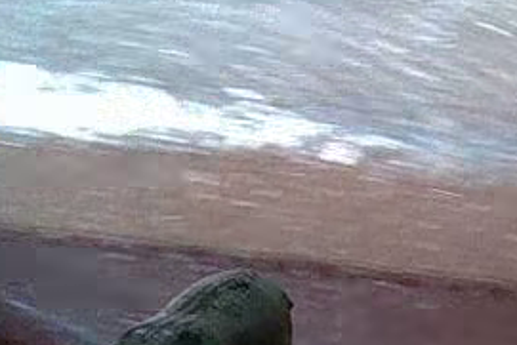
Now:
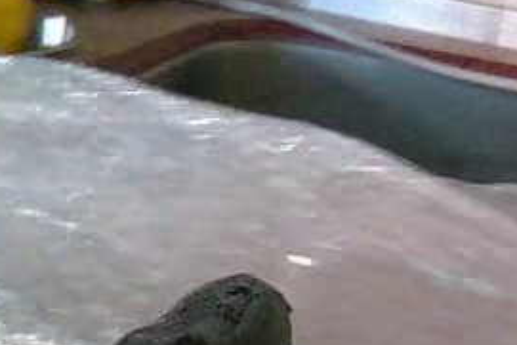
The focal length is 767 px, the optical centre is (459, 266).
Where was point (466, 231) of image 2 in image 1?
out of view
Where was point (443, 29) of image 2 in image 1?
out of view
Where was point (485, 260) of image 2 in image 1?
out of view
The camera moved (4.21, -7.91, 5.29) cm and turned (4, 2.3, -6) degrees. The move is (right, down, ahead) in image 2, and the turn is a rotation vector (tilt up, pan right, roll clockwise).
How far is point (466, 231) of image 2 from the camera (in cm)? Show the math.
Same point in image 1: out of view, so can't triangulate
Depth by eye ~ 30.3 cm
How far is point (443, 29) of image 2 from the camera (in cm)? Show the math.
Same point in image 1: out of view, so can't triangulate
Depth by eye ~ 75.1 cm
